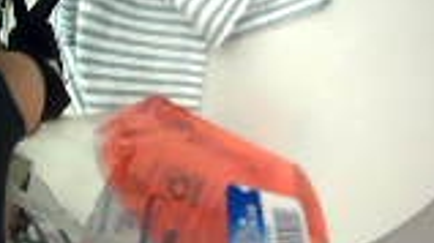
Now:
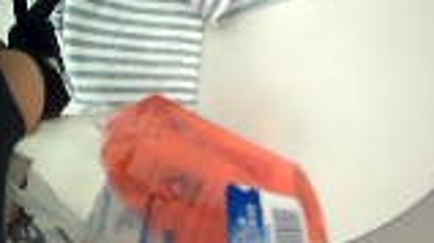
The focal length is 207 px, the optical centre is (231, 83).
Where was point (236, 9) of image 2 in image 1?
[238, 34]
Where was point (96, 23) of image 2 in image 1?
[106, 43]
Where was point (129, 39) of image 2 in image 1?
[136, 59]
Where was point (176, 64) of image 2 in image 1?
[180, 83]
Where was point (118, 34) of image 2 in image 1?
[126, 54]
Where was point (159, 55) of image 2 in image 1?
[165, 75]
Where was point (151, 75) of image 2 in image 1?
[156, 92]
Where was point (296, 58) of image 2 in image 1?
[295, 79]
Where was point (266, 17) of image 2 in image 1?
[266, 42]
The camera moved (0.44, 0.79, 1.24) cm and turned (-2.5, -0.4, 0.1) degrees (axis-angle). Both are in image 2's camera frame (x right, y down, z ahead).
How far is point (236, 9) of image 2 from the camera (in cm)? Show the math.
In image 1: (238, 34)
Lens distortion: small
Corrected for the turn = (238, 34) rotated by (2.5, 0.4, -0.1) degrees = (239, 24)
Shift in y = 24 - 9 = 15 px
Pixels from centre = 24 - 83 = -59 px
Depth = (focal length * move down - pixels from centre * move ahead) / shift = (207 * 0.79 - (-59) * 1.24) / 15 = (163.53 - (-73.16)) / 15 = 236.69 / 15 = 15.8 cm
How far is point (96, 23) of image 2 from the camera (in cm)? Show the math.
In image 1: (106, 43)
Lens distortion: too large to triangulate
Depth ~ 15.0 cm
